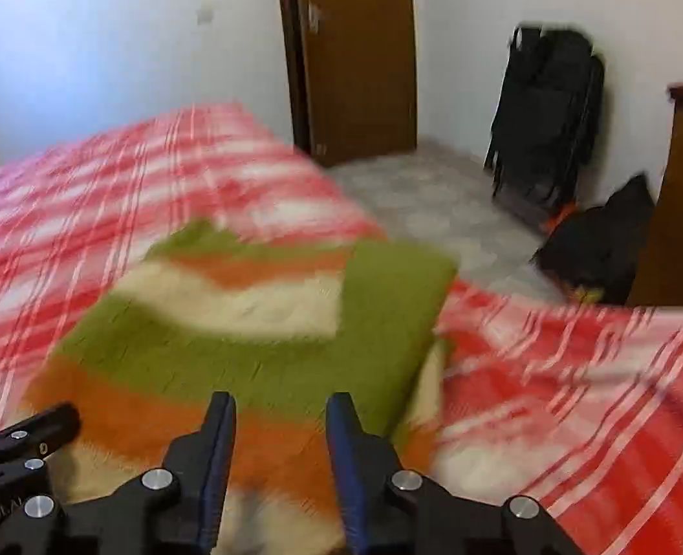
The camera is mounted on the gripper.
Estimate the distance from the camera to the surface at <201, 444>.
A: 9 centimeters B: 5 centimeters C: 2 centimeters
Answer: A
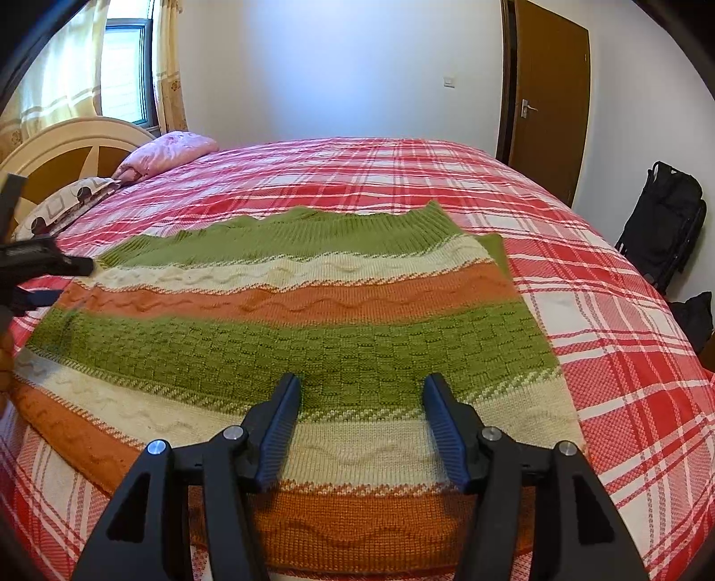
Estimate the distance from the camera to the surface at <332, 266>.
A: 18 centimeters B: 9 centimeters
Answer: A
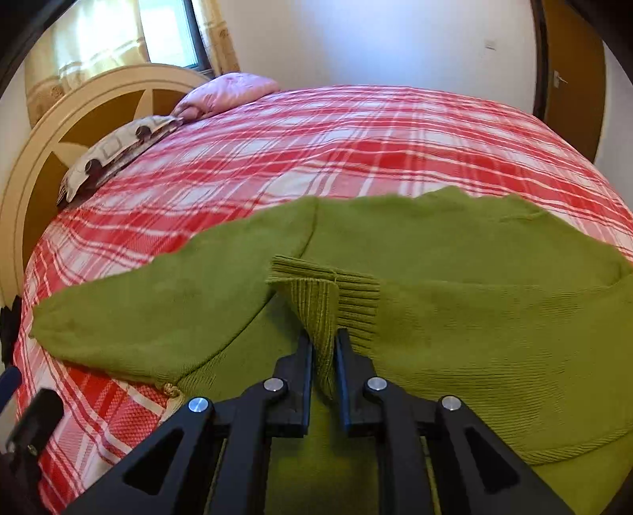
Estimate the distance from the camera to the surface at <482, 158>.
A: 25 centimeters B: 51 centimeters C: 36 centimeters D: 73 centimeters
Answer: A
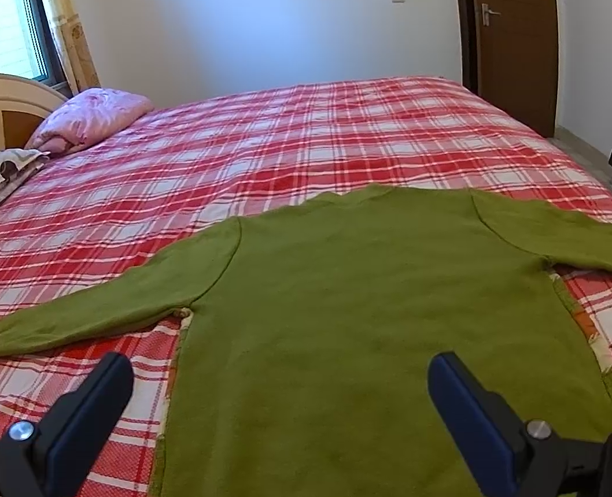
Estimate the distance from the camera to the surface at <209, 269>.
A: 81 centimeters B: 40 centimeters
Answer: B
